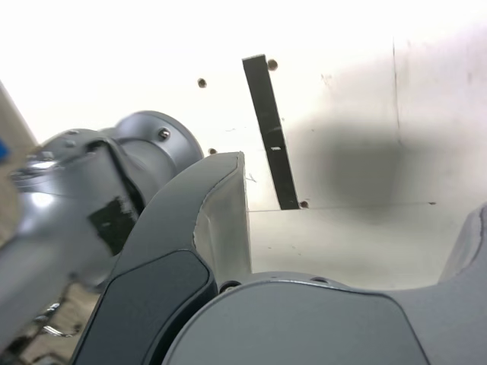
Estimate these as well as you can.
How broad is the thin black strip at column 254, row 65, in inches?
Approximately 0.7 inches.
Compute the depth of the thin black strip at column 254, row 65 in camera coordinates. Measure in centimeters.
24.0 centimeters or so.
